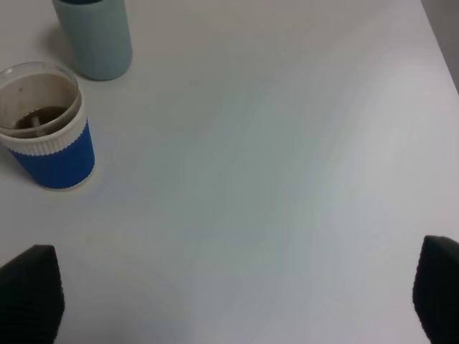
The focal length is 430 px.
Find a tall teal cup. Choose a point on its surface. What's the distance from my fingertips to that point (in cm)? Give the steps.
Where the fingertips would meet: at (244, 285), depth ≈ 12.0 cm
Tall teal cup: at (96, 29), depth ≈ 40.2 cm
Forward = object depth − fingertip depth = 40.2 − 12.0 = 28.2 cm
Right of the fingertips ≈ -12.6 cm
Down from the fingertips ≈ -16.5 cm
Total distance = √(forward² + right² + down²) = √(28.2² + (-12.6)² + (-16.5)²) = 35.0 cm
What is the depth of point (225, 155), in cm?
42.1
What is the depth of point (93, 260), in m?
0.350
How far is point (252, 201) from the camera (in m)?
0.389
